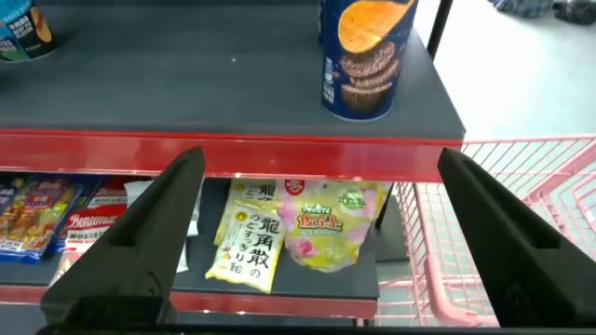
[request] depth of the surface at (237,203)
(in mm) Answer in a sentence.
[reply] In camera coordinates, the surface at (237,203) has a depth of 680 mm.
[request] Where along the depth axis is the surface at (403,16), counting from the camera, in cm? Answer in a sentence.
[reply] The distance from the camera to the surface at (403,16) is 20.5 cm.
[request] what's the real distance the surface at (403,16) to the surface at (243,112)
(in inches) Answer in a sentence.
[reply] A string stretched from the surface at (403,16) to the surface at (243,112) would measure 5.9 in.
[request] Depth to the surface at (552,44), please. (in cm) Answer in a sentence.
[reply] Relative to the camera, the surface at (552,44) sits at a depth of 231.4 cm.
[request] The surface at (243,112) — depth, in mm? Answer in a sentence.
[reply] Seen from the camera, the surface at (243,112) lies at a depth of 279 mm.
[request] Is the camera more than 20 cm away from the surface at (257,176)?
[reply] Yep
